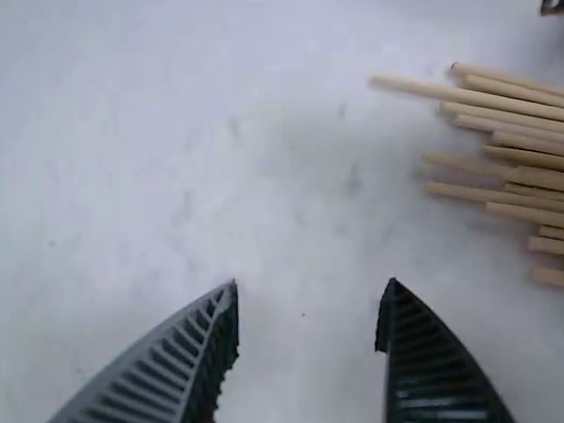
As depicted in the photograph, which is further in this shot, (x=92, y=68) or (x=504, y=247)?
(x=92, y=68)

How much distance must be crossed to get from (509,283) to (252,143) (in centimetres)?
11.2

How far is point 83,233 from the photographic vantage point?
197 millimetres

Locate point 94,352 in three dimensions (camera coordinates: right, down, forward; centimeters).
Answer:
(-7.0, 5.3, 17.8)

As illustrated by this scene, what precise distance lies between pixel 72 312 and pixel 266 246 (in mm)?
80

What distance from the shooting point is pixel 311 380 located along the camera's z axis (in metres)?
0.170

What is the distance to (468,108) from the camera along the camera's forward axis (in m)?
0.202

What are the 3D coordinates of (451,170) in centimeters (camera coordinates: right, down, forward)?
(6.6, -1.6, 19.3)

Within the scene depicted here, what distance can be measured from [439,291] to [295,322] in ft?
0.175

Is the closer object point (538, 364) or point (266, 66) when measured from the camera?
point (538, 364)

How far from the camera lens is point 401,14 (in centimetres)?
22.4

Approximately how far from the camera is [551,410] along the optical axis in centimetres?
16.2

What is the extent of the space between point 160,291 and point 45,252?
0.054 meters

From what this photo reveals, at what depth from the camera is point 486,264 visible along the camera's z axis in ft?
0.590

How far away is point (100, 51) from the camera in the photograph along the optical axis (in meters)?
0.233

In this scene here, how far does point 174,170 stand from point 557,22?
7.03 inches

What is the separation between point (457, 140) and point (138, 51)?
0.153 m

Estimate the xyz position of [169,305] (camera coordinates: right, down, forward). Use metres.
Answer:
(-0.043, 0.036, 0.182)

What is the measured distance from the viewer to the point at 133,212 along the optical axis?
19.8 cm

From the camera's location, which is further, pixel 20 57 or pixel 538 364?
pixel 20 57

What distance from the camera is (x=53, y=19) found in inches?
9.62
